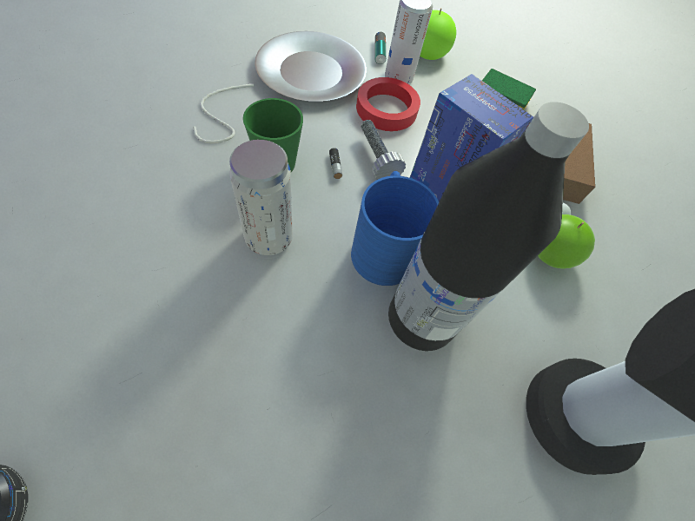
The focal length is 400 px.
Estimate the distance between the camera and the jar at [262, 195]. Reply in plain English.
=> The depth of the jar at [262, 195] is 41.1 centimetres.
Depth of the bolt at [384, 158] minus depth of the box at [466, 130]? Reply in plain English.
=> The distance from the camera to the bolt at [384, 158] exceeds that to the box at [466, 130] by 11.1 centimetres.
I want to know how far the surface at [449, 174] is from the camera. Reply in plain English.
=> In this image, the depth of the surface at [449, 174] is roughly 51.5 centimetres.
